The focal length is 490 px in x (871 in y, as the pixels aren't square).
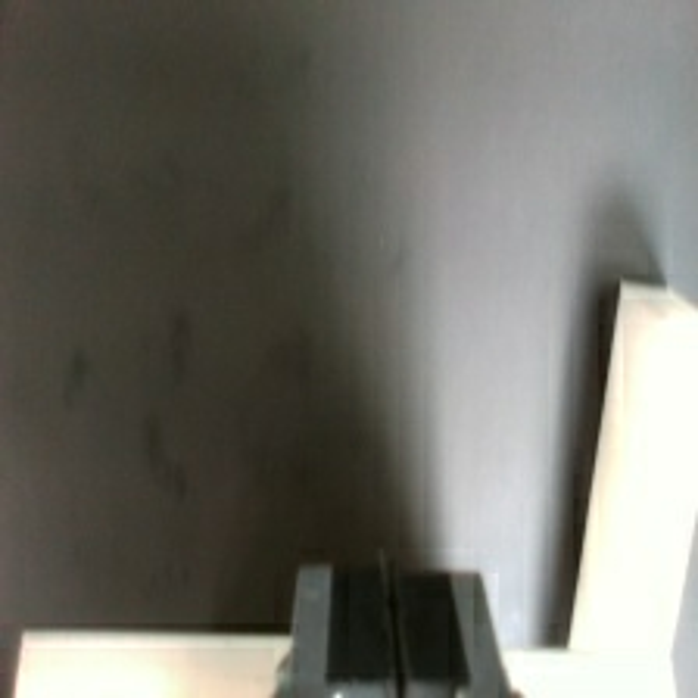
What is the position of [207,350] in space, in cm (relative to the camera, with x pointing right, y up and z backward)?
(-5.6, -0.2, -18.7)

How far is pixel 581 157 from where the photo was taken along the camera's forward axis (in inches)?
7.24

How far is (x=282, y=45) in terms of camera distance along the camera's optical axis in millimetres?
171

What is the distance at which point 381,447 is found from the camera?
0.198 m

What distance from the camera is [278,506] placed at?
200 mm

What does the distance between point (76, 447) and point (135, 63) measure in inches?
3.36

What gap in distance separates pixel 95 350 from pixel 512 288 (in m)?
0.159

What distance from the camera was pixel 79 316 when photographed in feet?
0.596

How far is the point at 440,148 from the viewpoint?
0.180m

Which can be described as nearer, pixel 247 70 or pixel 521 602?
pixel 247 70

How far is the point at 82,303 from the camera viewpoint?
7.13 inches

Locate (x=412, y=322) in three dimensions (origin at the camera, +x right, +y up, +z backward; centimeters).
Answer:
(2.3, 0.5, -19.0)

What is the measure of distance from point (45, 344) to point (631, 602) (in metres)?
0.226

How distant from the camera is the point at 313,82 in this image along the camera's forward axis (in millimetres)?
174

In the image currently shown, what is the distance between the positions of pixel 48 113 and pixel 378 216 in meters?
0.116

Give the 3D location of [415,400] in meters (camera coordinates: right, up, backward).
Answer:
(0.025, -0.013, -0.196)

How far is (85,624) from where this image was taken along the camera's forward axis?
0.203 metres

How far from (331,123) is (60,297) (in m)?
0.105

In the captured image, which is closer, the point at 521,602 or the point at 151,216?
the point at 151,216

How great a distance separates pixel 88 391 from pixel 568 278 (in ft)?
0.607
